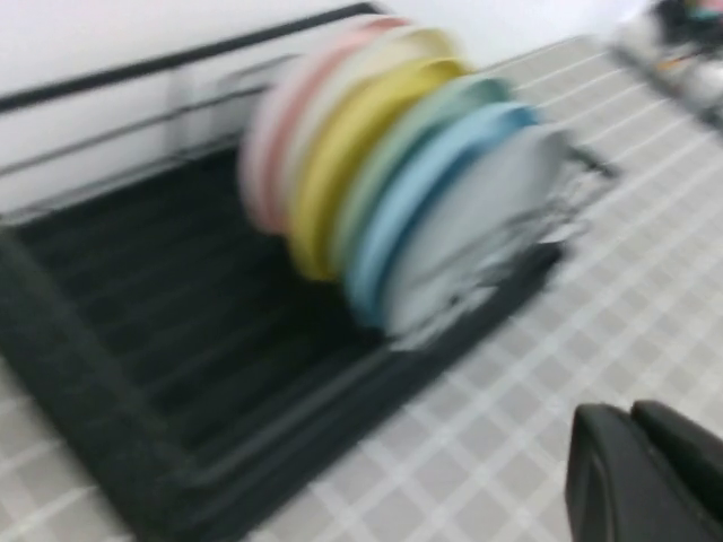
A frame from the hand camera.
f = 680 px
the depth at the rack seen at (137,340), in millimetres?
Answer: Roughly 468 mm from the viewpoint.
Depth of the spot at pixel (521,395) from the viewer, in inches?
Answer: Its depth is about 20.3 in.
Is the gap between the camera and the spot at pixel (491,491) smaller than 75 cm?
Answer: Yes.
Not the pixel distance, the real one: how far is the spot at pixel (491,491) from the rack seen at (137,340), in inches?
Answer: It's about 10.2 in.
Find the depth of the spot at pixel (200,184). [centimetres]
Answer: About 58.5 cm.
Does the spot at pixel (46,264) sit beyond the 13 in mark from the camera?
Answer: Yes.
